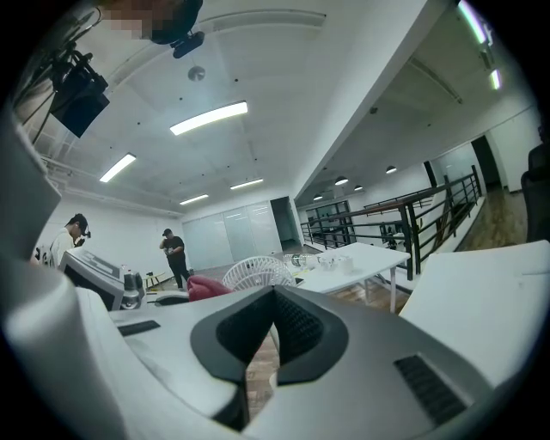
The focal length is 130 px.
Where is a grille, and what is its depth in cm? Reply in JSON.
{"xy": [255, 274], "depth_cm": 20.2}
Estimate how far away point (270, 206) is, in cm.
534.8
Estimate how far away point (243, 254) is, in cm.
505.0
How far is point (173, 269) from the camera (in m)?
2.515
